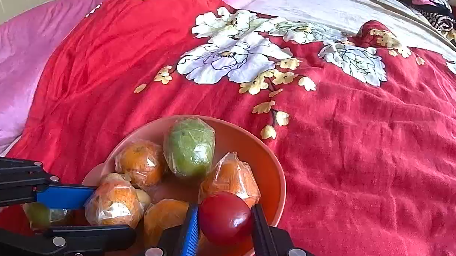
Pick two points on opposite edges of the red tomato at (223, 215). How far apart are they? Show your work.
Real size ~ 2.8 cm
Endpoints: (217, 192), (232, 244)
Size in the image = sqrt((232 - 217)**2 + (244 - 192)**2) = 54 px
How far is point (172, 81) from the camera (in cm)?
26.7
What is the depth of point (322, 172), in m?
0.167
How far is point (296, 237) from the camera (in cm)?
13.3
